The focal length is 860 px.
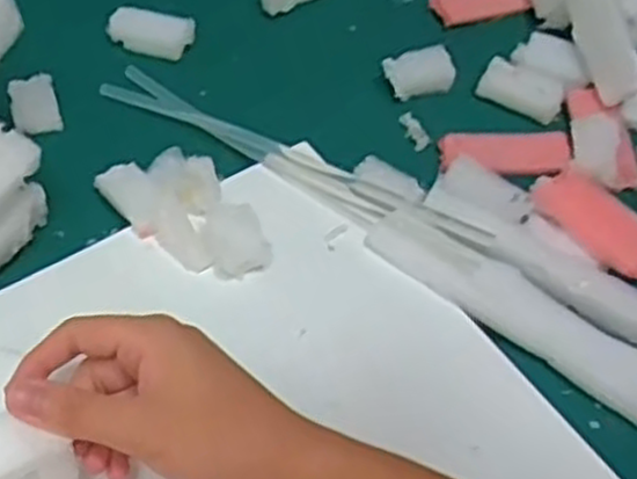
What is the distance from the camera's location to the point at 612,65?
607 millimetres

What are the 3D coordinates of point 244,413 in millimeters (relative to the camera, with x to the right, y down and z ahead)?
(-31, 74, 364)

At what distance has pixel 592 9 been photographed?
0.617m

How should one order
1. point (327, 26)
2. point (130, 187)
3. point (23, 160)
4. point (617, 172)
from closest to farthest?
point (23, 160) → point (130, 187) → point (617, 172) → point (327, 26)

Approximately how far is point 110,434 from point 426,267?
227 millimetres

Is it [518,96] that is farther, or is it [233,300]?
[518,96]

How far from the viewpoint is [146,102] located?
574 mm

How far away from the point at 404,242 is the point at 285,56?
17.8 centimetres

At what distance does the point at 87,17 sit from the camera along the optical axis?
0.600 metres

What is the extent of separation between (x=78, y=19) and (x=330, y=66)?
0.174m

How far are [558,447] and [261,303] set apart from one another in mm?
176

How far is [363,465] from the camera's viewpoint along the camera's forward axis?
370mm

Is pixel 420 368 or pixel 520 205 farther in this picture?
pixel 520 205

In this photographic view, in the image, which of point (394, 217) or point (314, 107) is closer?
point (394, 217)

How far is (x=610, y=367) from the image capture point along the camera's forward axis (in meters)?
0.496

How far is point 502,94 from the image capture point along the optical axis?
0.610 meters

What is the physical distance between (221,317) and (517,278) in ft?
0.549

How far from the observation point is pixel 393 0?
66.0cm

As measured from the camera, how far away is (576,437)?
47.0cm

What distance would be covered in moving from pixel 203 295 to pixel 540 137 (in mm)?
236

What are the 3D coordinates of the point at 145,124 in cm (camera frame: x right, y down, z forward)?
(-11.3, -7.3, 56.6)

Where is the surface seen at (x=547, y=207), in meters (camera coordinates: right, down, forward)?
(0.133, -0.016, 0.553)

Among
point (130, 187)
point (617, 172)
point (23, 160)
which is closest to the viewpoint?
point (23, 160)
